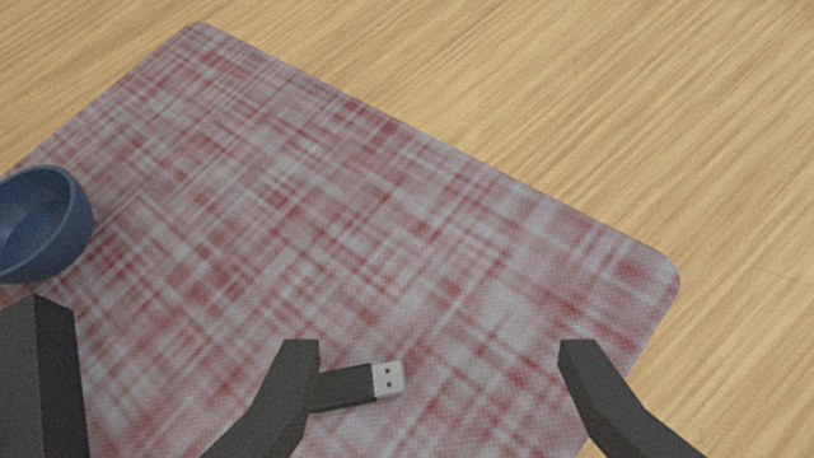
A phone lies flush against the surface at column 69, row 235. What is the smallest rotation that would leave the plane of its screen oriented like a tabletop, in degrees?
77°

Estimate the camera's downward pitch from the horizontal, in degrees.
58°

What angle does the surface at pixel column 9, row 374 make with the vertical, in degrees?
90°

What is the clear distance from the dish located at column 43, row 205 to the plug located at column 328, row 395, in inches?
5.7 in

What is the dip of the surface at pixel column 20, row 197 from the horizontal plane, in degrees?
70°

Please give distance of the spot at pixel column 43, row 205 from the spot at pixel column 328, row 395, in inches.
8.4 in

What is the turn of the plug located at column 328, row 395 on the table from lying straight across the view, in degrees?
8°

